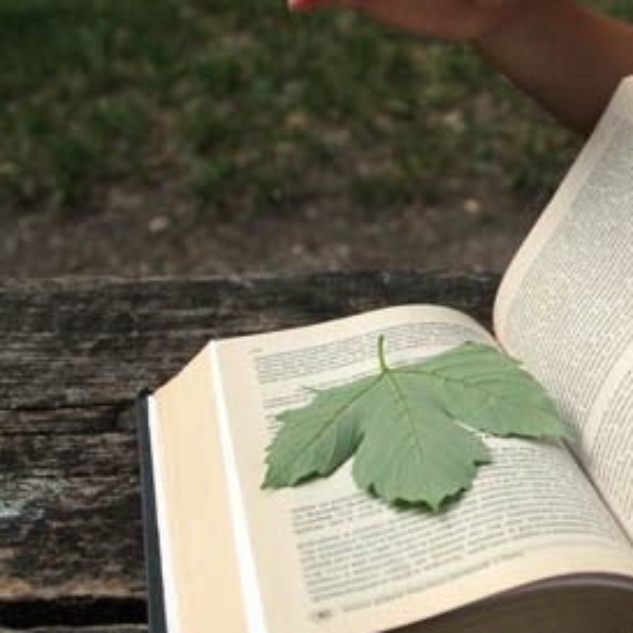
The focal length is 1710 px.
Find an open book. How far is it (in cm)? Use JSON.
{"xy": [592, 518], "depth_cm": 54.2}
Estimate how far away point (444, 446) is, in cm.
55.9
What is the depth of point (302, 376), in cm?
61.1
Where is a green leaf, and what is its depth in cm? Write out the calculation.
Pixel: (413, 425)
Endpoints: (267, 460), (546, 395)
Span in the image = √((546 - 267)² + (460 - 395)²) = 286 px
True span ≈ 9.6 cm
Depth = focal length × true span / span in the image = 1710 × 9.6 / 286 = 57.4 cm
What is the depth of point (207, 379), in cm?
61.4
